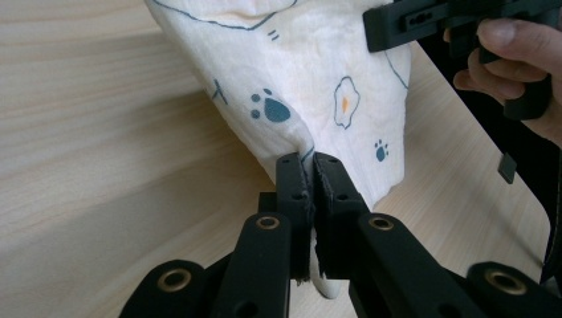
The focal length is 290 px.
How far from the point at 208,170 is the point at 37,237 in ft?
0.262

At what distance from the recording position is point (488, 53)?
0.185m

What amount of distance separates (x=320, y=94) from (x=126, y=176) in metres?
0.108

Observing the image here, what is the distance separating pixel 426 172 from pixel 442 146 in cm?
5.1

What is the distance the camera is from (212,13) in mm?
105

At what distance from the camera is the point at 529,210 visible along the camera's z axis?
0.324 metres

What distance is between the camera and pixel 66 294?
0.378 feet

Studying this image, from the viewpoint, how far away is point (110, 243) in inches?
5.07

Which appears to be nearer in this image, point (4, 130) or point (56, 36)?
point (4, 130)

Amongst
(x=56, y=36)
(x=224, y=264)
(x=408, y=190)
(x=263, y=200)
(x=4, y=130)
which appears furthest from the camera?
(x=408, y=190)

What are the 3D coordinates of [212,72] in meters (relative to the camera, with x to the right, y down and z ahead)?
(-0.024, -0.030, 0.100)

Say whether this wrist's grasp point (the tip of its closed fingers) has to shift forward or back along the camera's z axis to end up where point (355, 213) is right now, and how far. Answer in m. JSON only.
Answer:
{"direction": "back", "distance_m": 0.036}

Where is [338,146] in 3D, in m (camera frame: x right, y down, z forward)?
(0.033, -0.007, 0.163)

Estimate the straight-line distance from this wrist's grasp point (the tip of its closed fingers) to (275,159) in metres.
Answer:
0.016

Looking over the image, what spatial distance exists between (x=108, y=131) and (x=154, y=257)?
68mm

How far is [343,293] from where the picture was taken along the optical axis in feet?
0.567

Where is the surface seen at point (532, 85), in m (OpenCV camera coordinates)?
(0.172, -0.051, 0.196)

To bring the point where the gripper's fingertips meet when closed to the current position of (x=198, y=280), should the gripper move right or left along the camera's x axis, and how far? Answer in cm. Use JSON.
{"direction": "left", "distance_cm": 2.6}

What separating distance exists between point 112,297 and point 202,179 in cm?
6.8

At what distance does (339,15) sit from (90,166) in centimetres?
14.8

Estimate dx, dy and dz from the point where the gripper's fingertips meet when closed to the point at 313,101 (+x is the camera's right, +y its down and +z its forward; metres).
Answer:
(0.007, -0.038, 0.038)

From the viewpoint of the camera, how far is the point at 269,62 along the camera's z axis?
12.7cm

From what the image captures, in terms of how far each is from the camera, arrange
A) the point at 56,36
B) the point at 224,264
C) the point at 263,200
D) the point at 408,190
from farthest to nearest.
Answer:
the point at 408,190
the point at 56,36
the point at 263,200
the point at 224,264

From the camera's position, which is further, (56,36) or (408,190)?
(408,190)

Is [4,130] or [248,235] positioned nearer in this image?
[248,235]

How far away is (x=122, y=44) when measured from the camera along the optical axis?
0.171m

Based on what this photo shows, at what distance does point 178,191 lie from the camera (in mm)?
152
